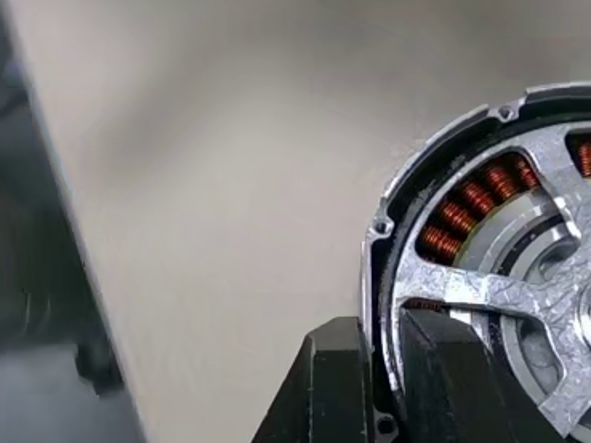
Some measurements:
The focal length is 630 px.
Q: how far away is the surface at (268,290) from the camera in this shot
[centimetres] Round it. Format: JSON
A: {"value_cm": 14}
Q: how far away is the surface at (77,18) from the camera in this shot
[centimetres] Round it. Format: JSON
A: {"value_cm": 16}
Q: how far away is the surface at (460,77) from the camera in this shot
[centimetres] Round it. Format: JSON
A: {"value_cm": 15}
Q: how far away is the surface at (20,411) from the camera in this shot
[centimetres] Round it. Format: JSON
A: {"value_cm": 80}
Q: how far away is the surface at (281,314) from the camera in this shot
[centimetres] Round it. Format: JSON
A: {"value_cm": 14}
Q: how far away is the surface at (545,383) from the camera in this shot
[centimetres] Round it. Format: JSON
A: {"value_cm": 10}
